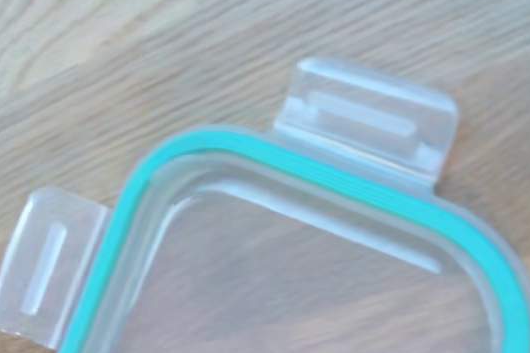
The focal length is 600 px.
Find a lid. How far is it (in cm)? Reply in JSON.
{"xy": [284, 285], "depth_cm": 17.6}
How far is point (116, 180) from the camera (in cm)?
20.0
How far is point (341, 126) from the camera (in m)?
0.175
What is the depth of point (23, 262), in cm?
20.8
